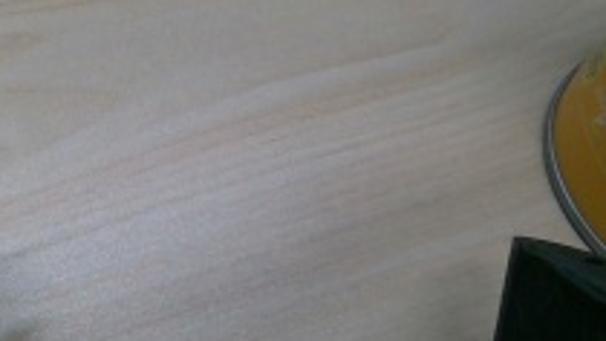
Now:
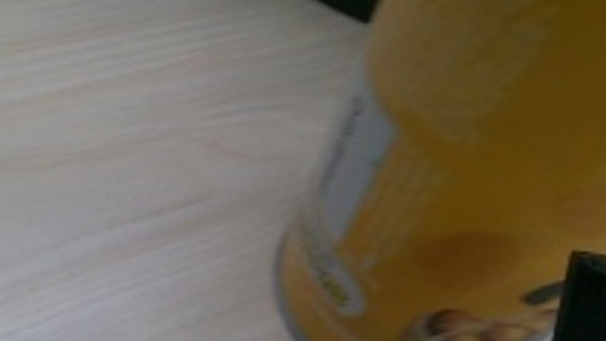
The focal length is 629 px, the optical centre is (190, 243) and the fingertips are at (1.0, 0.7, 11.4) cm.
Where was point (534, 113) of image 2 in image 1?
out of view
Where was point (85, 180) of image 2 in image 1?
[274, 9]
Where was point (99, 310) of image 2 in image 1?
[299, 177]
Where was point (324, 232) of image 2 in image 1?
out of view
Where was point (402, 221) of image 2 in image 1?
out of view
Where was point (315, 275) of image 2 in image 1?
out of view
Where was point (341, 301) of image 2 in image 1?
out of view
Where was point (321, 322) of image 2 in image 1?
out of view
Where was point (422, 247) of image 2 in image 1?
out of view
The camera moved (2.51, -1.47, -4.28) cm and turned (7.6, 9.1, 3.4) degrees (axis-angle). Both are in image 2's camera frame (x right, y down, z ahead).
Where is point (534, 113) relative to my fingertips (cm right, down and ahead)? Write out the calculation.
Same point in image 1: out of view, so can't triangulate
Depth by eye ≈ 9.4 cm
Right of the camera = (x − centre x) × depth ÷ focal length = (534 − 190) × 9.4 ÷ 629 = 5.1 cm
Down from the camera = (y − centre y) × depth ÷ focal length = (113 − 243) × 9.4 ÷ 629 = -1.9 cm
Offset = (right, down, depth) − fingertips = (5.1, -1.9, 9.4) − (1.0, 0.7, 11.4) = (4.1, -2.6, -2.0) cm
Is that point where the fingertips would close? no
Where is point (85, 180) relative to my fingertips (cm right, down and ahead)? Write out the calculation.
Same point in image 1: (274, 9)
Lens distortion: small
With the camera's turn undone = (274, 9) rotated by (-7.6, -9.1, -3.4) degrees = (161, 100)
Disparity in y = 100 − 180 = -80 px
Pixels from centre = 100 − 243 = -143 px
Depth = (focal length × move down − pixels from centre × move ahead) ÷ disparity = (629 × (-1.47) − (-143) × (-4.28)) ÷ (-80) = (-924.63 − 612.04) ÷ (-80) = -1536.67 ÷ (-80) = 19.2 cm
Right of the camera = (x − centre x) × depth ÷ focal length = (85 − 190) × 19.2 ÷ 629 = -3.2 cm
Down from the camera = (y − centre y) × depth ÷ focal length = (180 − 243) × 19.2 ÷ 629 = -1.9 cm
Offset = (right, down, depth) − fingertips = (-3.2, -1.9, 19.2) − (1.0, 0.7, 11.4) = (-4.2, -2.6, 7.8) cm
Is that point where the fingertips would close? no
